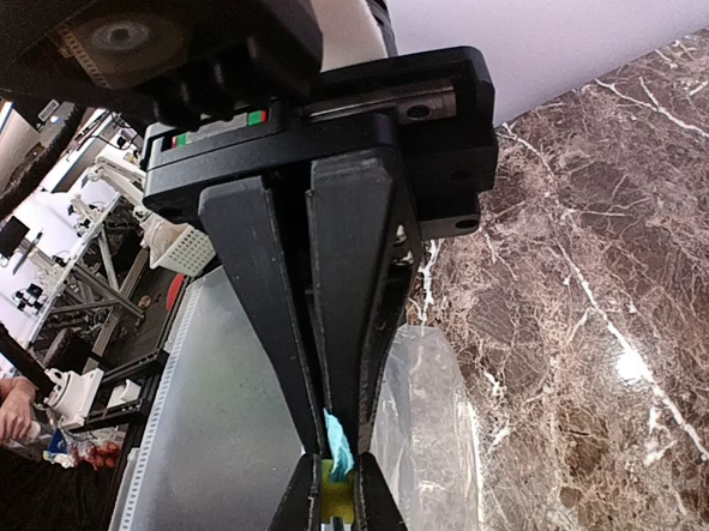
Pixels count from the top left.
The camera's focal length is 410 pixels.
Prompt: Depth check: which is nearer the camera, the spot at pixel (x=188, y=424) or the spot at pixel (x=521, y=5)?
Response: spot at pixel (x=521, y=5)

Prompt: What's the depth of the spot at pixel (x=656, y=37) in this frame? In millimetres, please. A rough figure will do. Digits only.
Response: 446

Prompt: Depth of the spot at pixel (x=518, y=151) from the viewer? In millimetres, please. A rough figure will do. Digits only.
Response: 499

Prompt: The spot at pixel (x=527, y=166) is how far from the camera? In millimetres, please. A rough figure will do. Digits only.
Response: 474

Prompt: The spot at pixel (x=563, y=279) — depth? In millimetres, please. A rough figure will do. Digits only.
Response: 350

Prompt: Estimate how far from the lens the spot at pixel (x=162, y=18) is. In millimetres, please. A rough figure will do. Digits only.
Response: 36

